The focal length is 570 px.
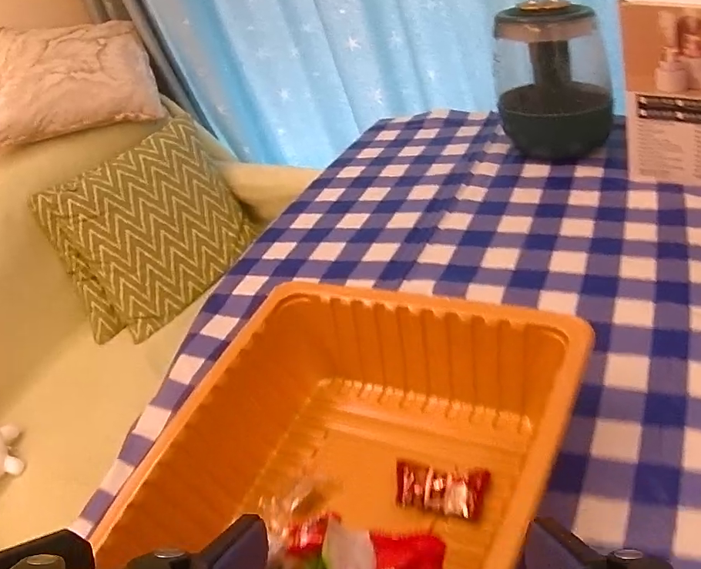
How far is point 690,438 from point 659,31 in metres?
0.352

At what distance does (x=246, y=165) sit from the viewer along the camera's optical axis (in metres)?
1.322

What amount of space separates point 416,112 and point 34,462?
0.989 m

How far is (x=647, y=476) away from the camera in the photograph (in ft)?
0.903

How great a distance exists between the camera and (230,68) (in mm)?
1340

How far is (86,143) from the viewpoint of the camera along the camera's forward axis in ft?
3.966

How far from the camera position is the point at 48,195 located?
3.743 feet

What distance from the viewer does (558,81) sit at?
21.72 inches

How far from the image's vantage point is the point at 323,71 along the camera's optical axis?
45.50 inches

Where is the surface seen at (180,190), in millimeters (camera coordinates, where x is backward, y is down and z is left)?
(-1219, -214, 370)

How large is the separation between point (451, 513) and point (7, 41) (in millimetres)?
1546

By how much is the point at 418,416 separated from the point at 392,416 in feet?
0.058

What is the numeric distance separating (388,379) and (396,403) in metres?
0.018

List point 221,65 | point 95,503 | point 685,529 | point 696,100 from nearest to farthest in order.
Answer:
point 685,529 → point 95,503 → point 696,100 → point 221,65

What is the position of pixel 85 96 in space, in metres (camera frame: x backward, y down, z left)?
(-1.187, -0.454, 0.610)

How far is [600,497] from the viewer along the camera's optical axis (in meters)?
0.275

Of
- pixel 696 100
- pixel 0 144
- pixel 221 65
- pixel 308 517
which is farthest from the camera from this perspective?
pixel 221 65

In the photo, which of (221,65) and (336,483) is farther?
(221,65)

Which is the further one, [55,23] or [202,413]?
[55,23]

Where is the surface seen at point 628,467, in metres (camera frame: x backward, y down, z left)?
(-0.284, 0.099, -0.156)

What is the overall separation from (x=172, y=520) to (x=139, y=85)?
3.964 feet

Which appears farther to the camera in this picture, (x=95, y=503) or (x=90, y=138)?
(x=90, y=138)

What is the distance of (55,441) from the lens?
0.999 m
